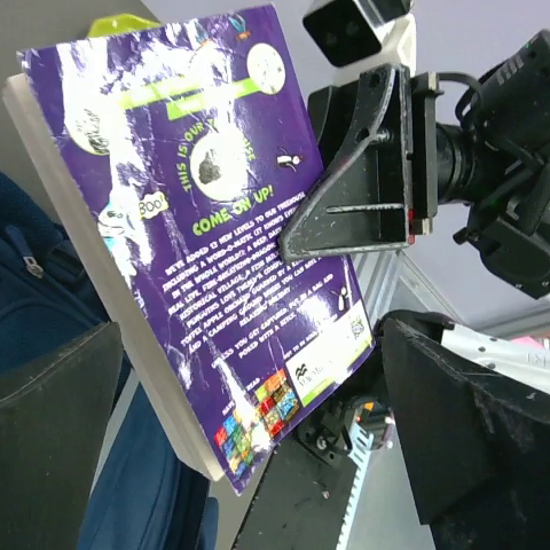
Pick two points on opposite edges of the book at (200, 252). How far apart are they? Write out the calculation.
Physical size: about 19.3 cm
Edge pixels: (133, 33), (263, 456)
Size in pixels = sqrt((263 - 133)^2 + (456 - 33)^2) = 443 px
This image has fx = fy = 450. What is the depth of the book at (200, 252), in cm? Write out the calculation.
Depth = focal length * physical size / size in pixels = 450 * 19.3 / 443 = 19.6 cm
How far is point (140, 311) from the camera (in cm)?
18.0
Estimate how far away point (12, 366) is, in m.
0.274
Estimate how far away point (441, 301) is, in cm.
78.6
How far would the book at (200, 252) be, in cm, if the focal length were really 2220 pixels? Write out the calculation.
Depth = focal length * physical size / size in pixels = 2220 * 19.3 / 443 = 96.7 cm
